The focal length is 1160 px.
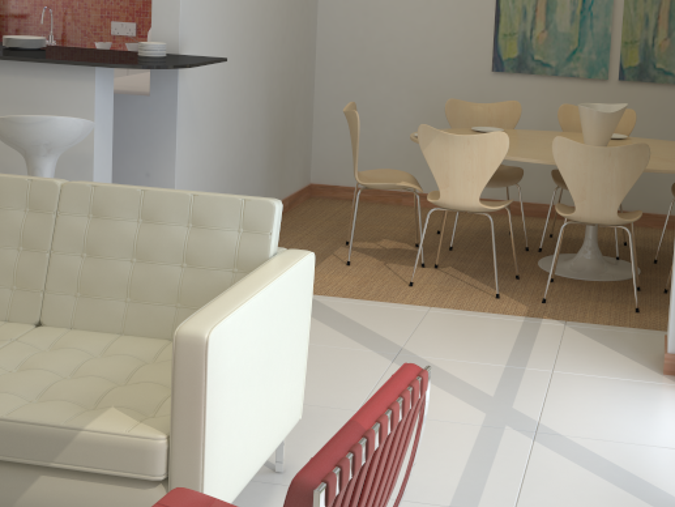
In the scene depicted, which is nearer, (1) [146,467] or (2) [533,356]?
(1) [146,467]

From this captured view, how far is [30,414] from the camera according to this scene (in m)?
3.40

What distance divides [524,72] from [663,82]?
0.98 metres

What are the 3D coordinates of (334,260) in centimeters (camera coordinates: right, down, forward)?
(-1, 4, 691)

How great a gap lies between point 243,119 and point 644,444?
11.8 ft

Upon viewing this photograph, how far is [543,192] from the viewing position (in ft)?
27.0

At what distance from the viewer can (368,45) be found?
27.4 feet

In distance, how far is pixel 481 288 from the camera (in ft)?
21.1

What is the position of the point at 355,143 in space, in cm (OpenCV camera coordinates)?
(10, -64, 671)

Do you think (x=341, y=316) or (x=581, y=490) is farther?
(x=341, y=316)

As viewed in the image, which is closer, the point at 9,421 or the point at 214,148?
the point at 9,421

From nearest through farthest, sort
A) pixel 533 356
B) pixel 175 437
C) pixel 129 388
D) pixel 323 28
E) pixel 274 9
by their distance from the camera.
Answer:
pixel 175 437 → pixel 129 388 → pixel 533 356 → pixel 274 9 → pixel 323 28

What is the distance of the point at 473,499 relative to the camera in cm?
392

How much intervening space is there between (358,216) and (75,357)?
4.41m

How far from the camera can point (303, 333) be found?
4049 mm

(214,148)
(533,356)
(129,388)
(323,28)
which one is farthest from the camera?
(323,28)

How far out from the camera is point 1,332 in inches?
160

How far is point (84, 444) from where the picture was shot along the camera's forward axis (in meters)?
3.32

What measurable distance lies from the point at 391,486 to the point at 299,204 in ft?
18.8

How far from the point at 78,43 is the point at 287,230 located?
2564mm

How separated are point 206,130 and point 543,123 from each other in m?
2.68

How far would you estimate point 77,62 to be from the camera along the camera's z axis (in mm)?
5454

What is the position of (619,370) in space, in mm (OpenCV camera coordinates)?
(1257, 523, 5163)
